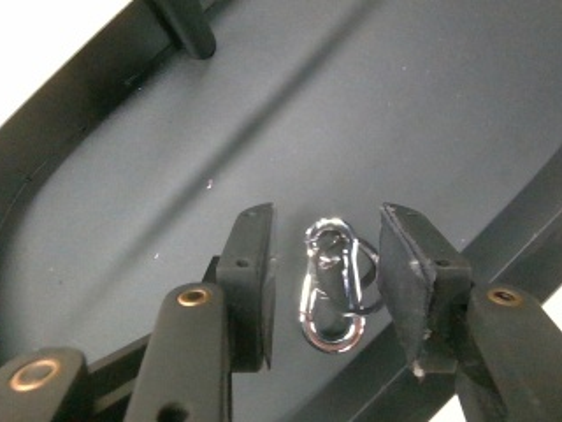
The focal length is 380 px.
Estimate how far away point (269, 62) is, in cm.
14.6
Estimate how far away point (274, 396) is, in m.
0.14
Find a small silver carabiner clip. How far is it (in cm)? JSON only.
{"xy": [334, 276], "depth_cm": 14.3}
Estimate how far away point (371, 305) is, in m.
0.14
